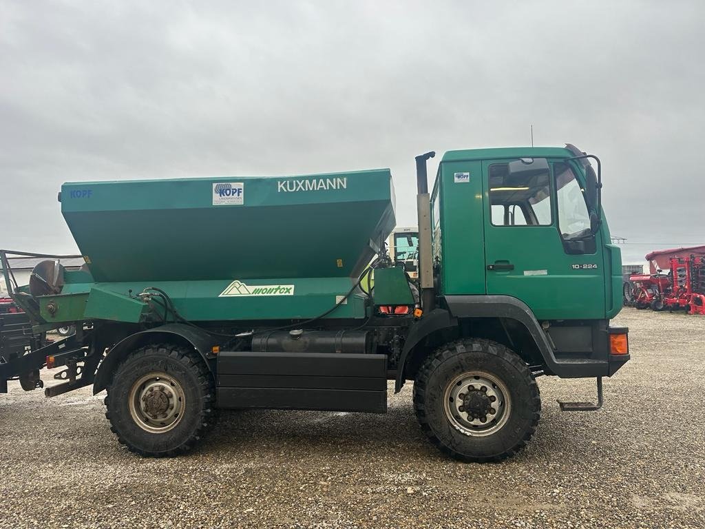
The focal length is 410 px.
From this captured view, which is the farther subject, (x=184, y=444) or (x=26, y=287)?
(x=26, y=287)

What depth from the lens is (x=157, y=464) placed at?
3.89 m

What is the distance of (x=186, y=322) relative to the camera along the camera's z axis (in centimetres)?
446

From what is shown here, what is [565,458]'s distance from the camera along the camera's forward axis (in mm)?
3848

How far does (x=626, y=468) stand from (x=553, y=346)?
1151 mm

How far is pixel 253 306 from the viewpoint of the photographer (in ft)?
14.5

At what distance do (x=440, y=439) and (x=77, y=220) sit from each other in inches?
166

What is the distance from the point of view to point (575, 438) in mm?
4328

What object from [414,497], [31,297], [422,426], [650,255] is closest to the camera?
[414,497]

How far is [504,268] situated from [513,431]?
4.89ft

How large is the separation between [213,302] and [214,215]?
94cm

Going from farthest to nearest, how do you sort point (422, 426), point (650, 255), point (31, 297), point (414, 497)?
1. point (650, 255)
2. point (31, 297)
3. point (422, 426)
4. point (414, 497)

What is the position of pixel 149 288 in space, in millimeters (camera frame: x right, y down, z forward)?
(-2174, 255, 4438)

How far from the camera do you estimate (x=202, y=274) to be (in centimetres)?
454

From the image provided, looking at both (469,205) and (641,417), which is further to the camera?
(641,417)

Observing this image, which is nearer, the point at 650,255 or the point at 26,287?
the point at 26,287

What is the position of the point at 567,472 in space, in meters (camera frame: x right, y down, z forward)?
(1.85, 1.79, 3.55)

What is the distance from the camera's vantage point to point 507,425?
12.3 feet

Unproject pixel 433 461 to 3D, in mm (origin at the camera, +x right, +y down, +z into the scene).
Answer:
(743, 1811, 3801)

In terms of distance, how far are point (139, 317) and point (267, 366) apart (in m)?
1.45

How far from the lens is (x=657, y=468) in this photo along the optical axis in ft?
11.8

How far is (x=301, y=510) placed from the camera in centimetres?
301

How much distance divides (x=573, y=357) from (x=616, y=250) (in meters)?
1.11
